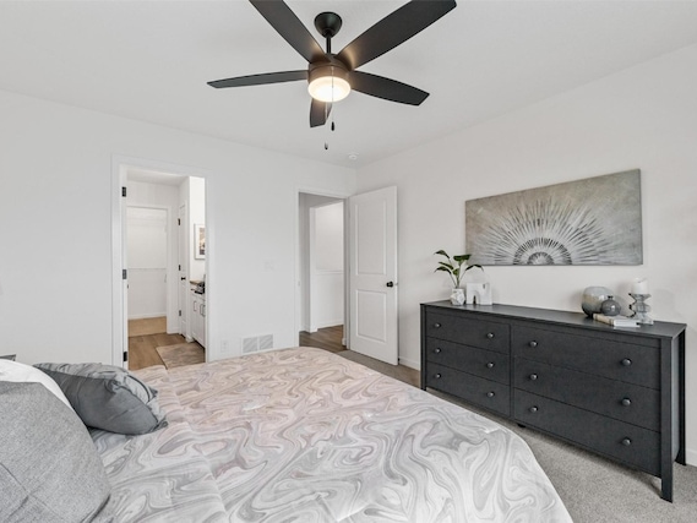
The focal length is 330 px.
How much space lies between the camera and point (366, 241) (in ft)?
13.5

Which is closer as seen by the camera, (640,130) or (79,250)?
(640,130)

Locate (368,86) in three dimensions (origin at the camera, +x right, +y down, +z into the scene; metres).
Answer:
(0.10, -0.95, 1.79)

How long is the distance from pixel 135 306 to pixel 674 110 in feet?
25.1

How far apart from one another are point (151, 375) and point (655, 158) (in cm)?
331

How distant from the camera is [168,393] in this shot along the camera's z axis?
1.51 m

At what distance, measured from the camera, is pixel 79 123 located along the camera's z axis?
2.68 m

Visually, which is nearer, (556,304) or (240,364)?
(240,364)

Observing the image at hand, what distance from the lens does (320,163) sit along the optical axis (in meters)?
4.15

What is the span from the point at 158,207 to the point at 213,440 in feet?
17.9

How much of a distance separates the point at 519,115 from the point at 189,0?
2.52 metres

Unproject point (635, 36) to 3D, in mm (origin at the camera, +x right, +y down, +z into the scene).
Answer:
(1633, -1289, 1931)

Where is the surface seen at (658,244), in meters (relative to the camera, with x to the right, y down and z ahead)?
(1.96, -0.11, 2.15)

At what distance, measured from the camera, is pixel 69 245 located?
8.61ft

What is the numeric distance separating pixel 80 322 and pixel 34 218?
0.89 metres

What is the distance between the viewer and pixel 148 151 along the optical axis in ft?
9.82

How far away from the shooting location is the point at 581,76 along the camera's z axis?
233cm

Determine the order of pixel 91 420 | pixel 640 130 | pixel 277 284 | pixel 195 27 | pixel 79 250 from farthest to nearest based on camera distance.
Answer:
pixel 277 284 → pixel 79 250 → pixel 640 130 → pixel 195 27 → pixel 91 420

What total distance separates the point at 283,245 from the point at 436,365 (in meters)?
2.11

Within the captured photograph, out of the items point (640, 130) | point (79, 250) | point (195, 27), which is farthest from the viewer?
point (79, 250)

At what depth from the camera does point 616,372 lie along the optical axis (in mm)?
1911

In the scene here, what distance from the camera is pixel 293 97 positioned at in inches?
100
